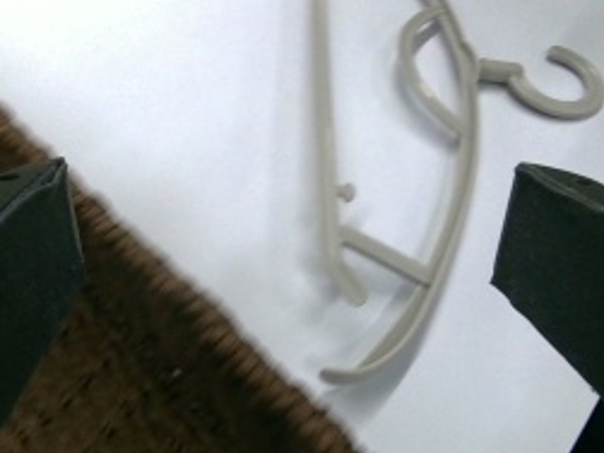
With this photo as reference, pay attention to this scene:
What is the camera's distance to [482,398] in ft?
0.778

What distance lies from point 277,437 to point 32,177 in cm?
8.6

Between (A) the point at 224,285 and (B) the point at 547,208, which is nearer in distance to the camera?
(B) the point at 547,208

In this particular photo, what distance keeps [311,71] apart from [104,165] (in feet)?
0.482

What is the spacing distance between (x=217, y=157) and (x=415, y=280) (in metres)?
0.130

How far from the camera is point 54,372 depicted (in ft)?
0.732

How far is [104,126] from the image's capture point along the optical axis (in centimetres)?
30.6

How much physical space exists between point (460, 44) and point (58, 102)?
26.4 centimetres

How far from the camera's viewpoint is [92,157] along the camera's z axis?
0.958 feet

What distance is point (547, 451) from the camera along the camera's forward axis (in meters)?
0.227

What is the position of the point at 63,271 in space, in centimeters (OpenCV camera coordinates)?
(-4.3, 0.8, 9.0)

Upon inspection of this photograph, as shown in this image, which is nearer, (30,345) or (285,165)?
(30,345)

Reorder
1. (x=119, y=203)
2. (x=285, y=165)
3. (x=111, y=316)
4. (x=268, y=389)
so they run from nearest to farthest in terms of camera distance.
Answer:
(x=268, y=389), (x=111, y=316), (x=119, y=203), (x=285, y=165)

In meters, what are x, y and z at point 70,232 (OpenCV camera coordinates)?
(-0.043, 0.001, 0.093)

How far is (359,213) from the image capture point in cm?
28.7

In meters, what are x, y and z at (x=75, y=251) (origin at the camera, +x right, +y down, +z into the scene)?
(-0.043, 0.005, 0.095)

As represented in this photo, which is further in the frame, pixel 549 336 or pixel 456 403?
pixel 456 403

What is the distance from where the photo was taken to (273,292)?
0.255 metres

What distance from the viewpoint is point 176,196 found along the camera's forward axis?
28.2 centimetres

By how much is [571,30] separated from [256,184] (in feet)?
0.869

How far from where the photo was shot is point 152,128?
12.14 inches

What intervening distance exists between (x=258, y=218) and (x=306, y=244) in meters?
0.030

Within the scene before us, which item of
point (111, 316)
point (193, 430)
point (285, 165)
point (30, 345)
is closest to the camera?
point (30, 345)
